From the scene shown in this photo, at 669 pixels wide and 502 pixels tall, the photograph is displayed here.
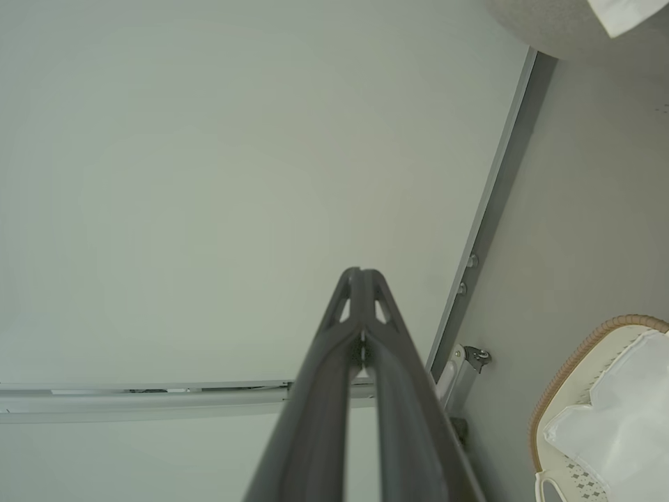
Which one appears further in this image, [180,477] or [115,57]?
[180,477]

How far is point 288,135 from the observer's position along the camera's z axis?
0.646 meters

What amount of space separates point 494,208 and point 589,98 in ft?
1.049

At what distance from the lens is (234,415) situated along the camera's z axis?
83.7 cm

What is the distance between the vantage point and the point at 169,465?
73.5cm

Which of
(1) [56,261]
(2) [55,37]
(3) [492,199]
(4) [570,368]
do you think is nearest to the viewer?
(4) [570,368]

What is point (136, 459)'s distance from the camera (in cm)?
74.0

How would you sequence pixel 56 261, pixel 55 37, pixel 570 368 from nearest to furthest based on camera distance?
pixel 570 368, pixel 55 37, pixel 56 261

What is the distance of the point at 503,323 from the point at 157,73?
2.780ft

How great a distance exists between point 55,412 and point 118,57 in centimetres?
81.4

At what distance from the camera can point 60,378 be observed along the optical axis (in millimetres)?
898

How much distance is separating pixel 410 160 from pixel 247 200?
1.115 ft

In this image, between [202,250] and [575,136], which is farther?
[202,250]

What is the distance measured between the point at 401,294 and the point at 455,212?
0.245 m

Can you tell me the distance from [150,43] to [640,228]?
2.620 ft

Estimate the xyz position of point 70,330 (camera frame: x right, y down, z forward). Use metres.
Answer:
(-0.621, 0.186, 0.818)

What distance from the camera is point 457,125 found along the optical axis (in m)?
0.658

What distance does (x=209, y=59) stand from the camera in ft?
1.882

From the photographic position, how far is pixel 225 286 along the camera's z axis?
2.625ft

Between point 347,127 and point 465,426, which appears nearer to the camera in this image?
point 347,127

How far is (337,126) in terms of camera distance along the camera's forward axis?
64.5 centimetres

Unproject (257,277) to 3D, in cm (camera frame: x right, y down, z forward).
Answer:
(-17.6, 6.0, 79.7)

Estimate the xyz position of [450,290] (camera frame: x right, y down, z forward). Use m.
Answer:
(0.301, 0.102, 0.875)
